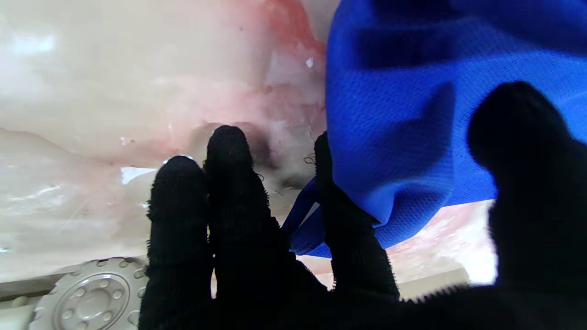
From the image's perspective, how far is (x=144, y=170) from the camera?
4.51 inches

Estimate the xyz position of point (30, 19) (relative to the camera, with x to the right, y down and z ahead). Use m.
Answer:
(-0.074, -0.041, 0.068)

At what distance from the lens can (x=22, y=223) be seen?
0.384ft

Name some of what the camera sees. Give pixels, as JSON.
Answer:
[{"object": "suitcase", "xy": [93, 298]}]

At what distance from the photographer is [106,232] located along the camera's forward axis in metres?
0.137

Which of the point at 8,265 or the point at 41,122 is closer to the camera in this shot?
the point at 41,122

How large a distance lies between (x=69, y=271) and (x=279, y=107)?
0.544 ft

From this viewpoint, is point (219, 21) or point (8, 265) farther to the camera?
point (8, 265)

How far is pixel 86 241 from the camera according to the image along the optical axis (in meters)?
0.137

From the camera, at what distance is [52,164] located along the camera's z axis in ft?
0.330

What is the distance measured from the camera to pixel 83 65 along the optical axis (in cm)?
8.0

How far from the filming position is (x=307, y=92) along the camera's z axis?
109 millimetres

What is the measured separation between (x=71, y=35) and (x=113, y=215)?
0.090 meters

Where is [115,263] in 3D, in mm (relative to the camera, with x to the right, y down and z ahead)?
(-108, 60, 150)

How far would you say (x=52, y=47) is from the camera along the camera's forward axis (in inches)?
2.91

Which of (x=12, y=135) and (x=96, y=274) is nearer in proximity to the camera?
(x=12, y=135)

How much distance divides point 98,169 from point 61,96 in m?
0.035

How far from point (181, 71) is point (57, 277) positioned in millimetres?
161
